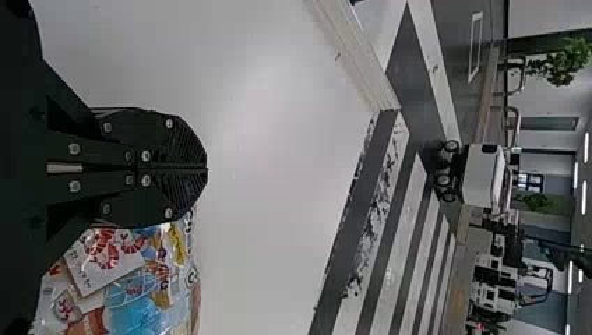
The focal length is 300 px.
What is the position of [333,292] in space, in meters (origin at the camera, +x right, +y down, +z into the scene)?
(0.216, 0.845, 2.022)

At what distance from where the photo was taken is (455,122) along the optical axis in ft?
15.265

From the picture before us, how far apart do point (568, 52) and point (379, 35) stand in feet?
26.838

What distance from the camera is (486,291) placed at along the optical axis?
23.896ft

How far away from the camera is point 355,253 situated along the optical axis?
2.245 meters

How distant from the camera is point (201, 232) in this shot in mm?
266

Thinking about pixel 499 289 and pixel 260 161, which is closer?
pixel 260 161

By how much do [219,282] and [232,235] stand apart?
0.045 metres

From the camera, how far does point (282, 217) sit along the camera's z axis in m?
0.353

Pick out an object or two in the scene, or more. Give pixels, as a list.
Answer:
- shrimp-printed bag (136, 300)

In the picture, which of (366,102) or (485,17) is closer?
(366,102)

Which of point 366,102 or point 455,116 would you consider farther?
point 455,116

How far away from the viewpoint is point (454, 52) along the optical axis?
4.173 meters

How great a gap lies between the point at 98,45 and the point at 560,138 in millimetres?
15546

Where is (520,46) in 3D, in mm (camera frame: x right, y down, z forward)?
(5872, -3204, 8045)

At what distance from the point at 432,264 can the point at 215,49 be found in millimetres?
4680

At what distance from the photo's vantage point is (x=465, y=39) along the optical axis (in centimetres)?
471.4

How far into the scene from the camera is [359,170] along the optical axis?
7.143 ft
